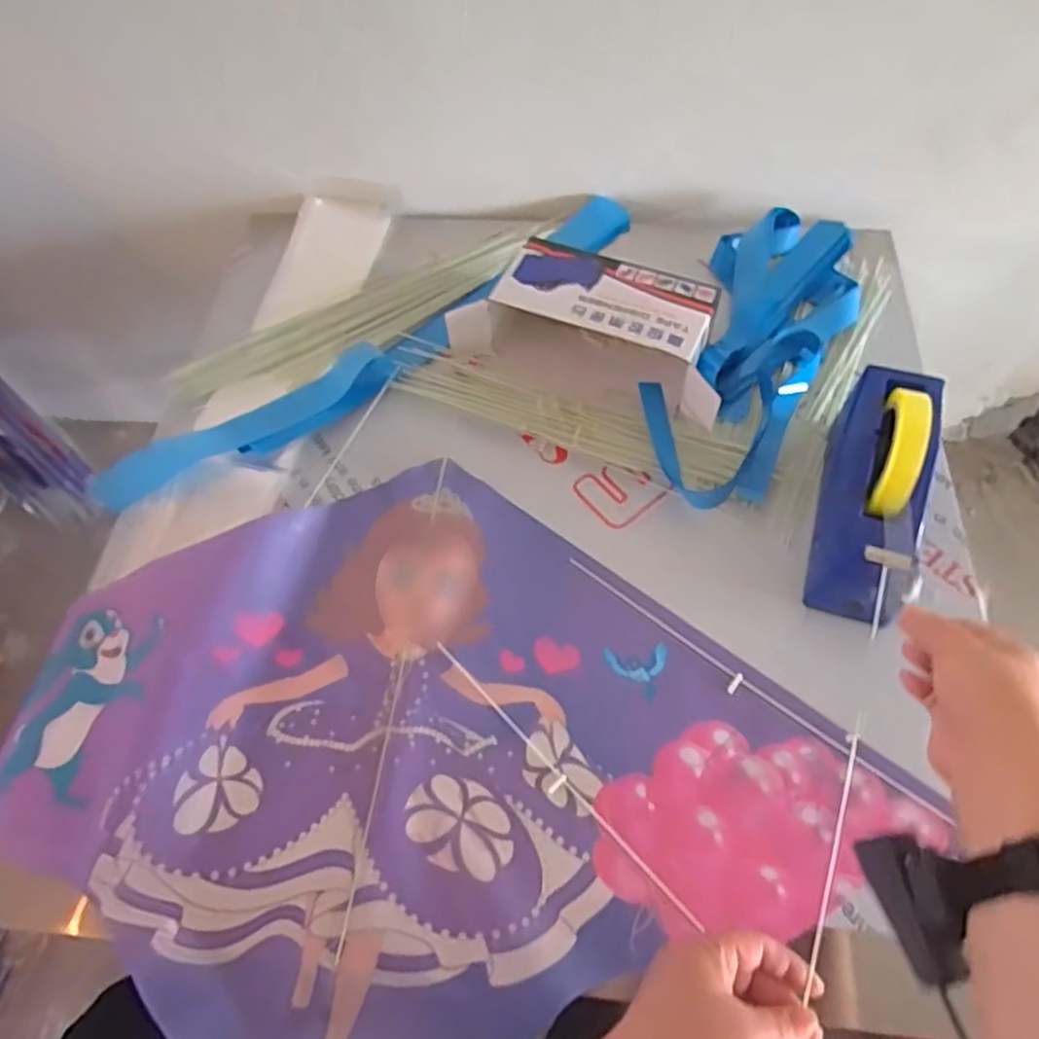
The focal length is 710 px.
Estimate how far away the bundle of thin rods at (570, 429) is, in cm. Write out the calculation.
Opposite edges: (398, 379), (740, 464)
True span ≈ 35.3 cm
Span in the image = sqrt((740 - 398)^2 + (464 - 379)^2) = 352 px
Distance from the camera = focal length * true span / span in the image = 710 * 35.3 / 352 = 71.2 cm
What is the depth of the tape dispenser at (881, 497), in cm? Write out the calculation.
Opposite edges: (898, 369), (849, 620)
True span ≈ 21.5 cm
Span in the image = sqrt((898 - 849)^2 + (620 - 369)^2) = 256 px
Distance from the camera = focal length * true span / span in the image = 710 * 21.5 / 256 = 59.6 cm
